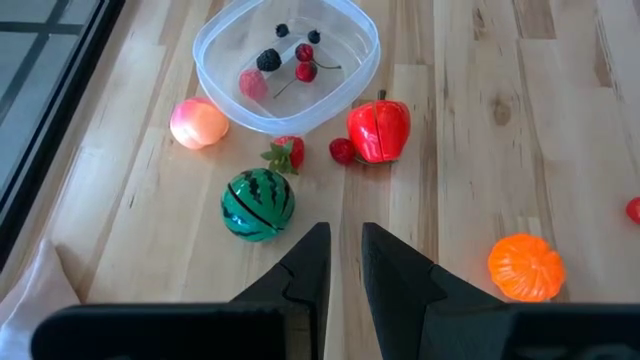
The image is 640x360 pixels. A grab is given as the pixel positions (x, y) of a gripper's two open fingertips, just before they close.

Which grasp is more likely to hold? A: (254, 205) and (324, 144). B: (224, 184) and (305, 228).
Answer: B

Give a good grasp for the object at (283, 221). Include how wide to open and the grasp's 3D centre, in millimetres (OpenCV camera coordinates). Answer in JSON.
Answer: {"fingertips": [[222, 240], [298, 177]], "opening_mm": 84, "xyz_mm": [-52, 21, 279]}

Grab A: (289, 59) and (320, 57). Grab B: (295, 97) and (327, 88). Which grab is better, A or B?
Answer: A

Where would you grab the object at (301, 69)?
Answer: [[290, 71], [322, 65]]

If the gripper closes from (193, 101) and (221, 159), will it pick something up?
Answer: Yes

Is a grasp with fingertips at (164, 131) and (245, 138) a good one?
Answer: Yes

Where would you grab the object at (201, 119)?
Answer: [[175, 148], [233, 114]]

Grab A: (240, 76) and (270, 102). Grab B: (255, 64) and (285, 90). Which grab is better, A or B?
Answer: A

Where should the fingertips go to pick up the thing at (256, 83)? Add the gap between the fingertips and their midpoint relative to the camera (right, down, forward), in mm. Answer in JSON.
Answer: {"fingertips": [[233, 98], [275, 82]], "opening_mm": 49, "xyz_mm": [-74, -101, 354]}

